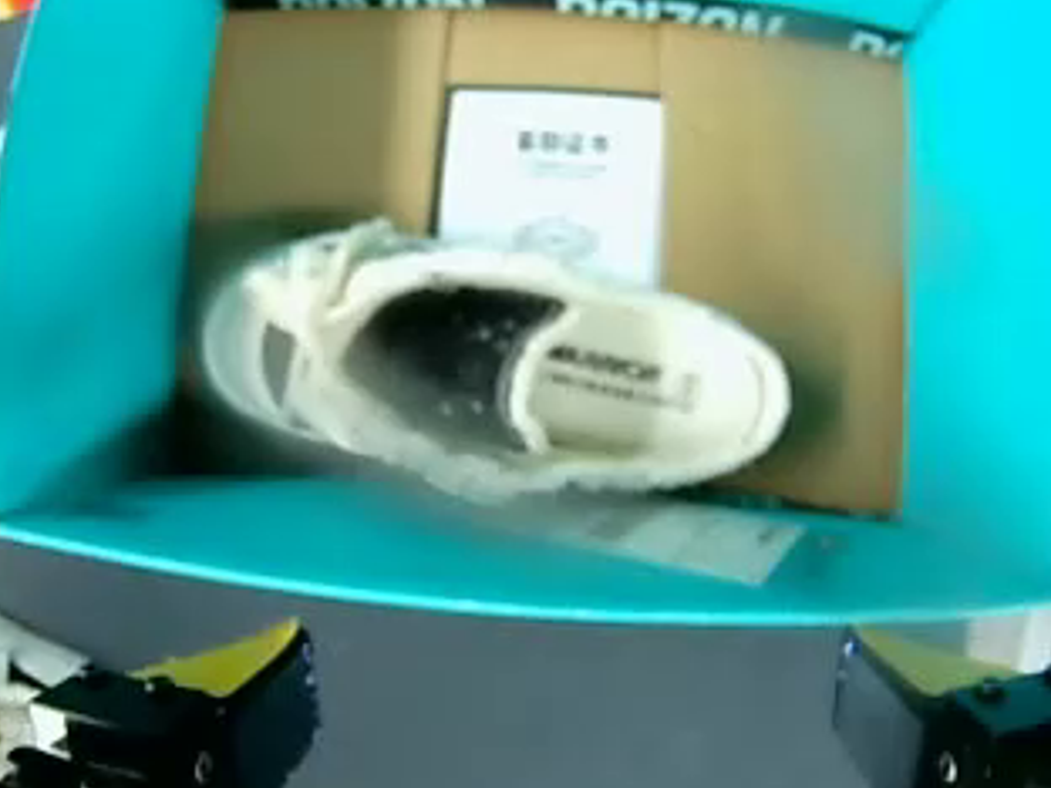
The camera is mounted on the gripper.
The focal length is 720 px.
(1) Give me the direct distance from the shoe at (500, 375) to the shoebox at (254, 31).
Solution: 26.0 centimeters
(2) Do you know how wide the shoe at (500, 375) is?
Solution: 8.9 centimeters
